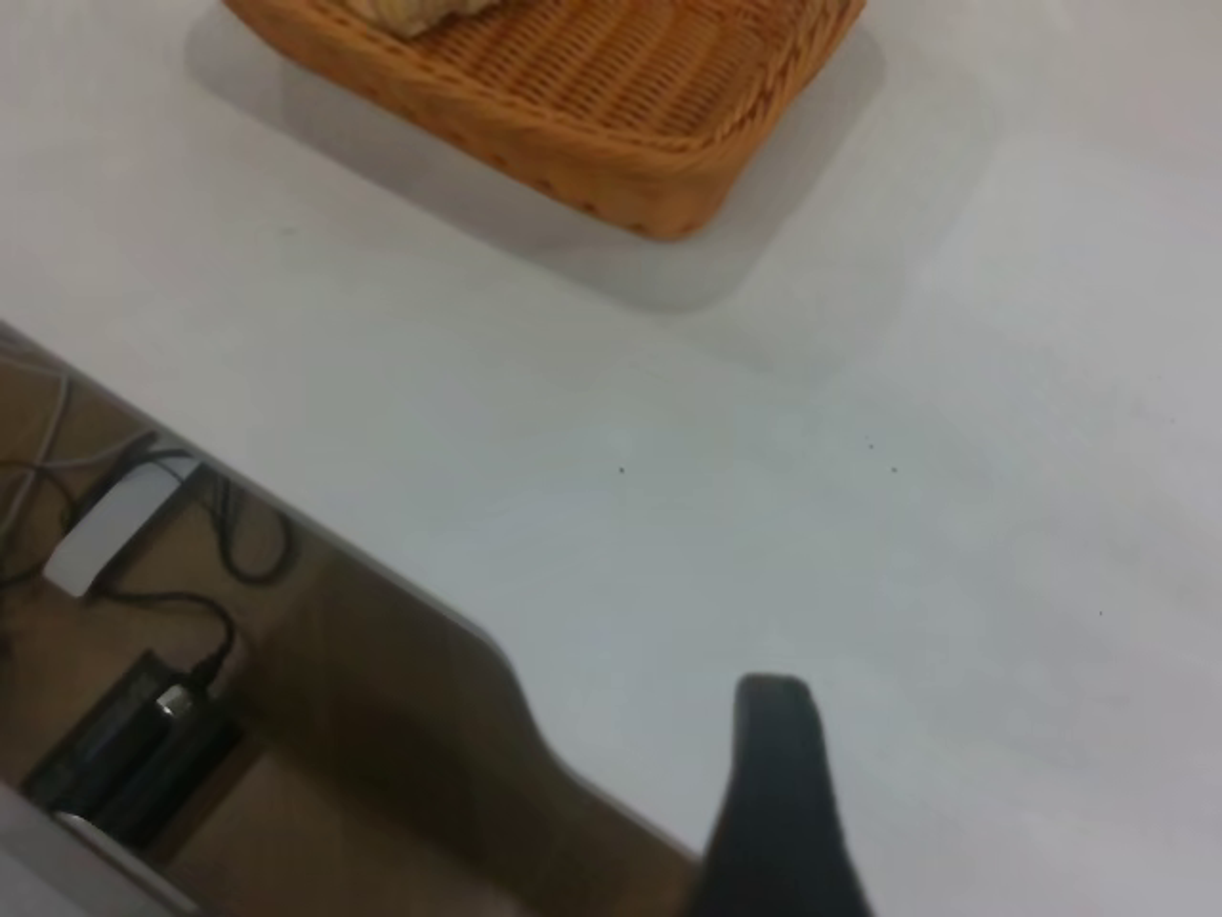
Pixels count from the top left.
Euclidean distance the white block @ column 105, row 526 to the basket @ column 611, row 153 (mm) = 1074
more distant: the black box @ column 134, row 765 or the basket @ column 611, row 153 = black box
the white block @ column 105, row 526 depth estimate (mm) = 1320
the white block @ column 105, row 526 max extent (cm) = 18.1
